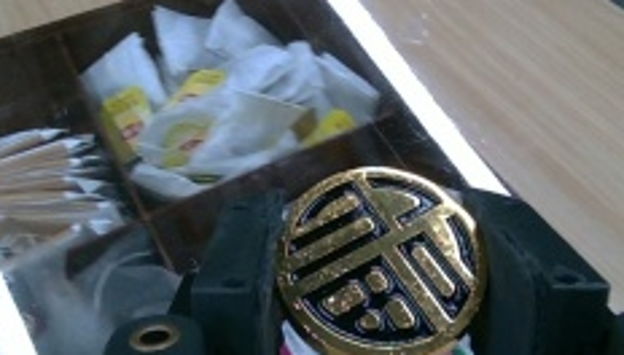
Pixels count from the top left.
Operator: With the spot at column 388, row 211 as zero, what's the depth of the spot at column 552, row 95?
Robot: Roughly 25.5 cm.
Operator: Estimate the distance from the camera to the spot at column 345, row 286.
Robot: Looks like 8.9 cm.
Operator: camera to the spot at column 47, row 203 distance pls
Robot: Roughly 23.8 cm.
